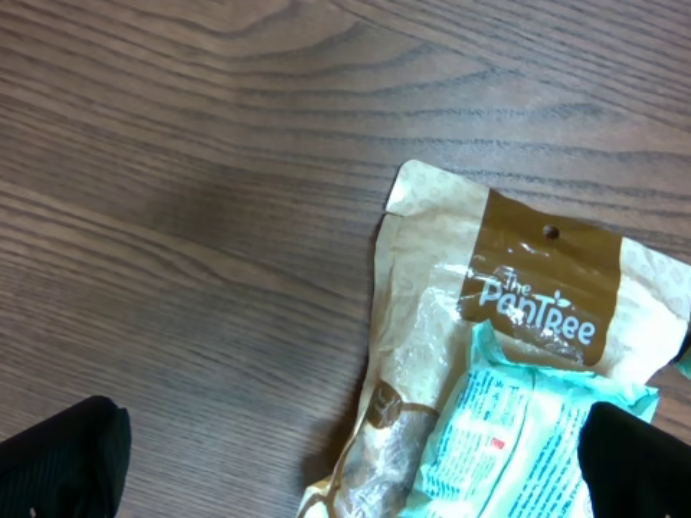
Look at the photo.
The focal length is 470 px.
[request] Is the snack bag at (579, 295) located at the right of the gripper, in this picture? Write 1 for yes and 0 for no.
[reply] 1
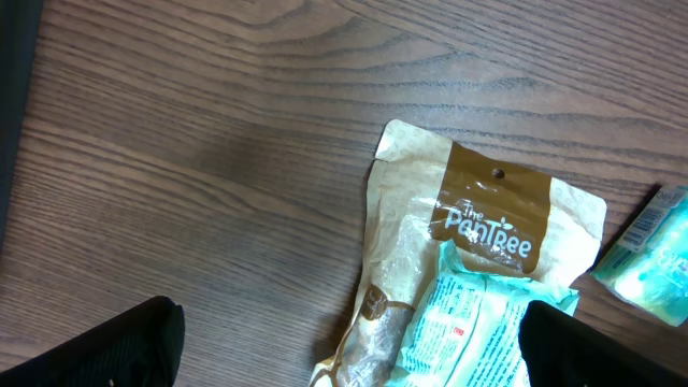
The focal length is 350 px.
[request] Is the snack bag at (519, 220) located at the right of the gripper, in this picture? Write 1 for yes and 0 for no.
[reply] 1
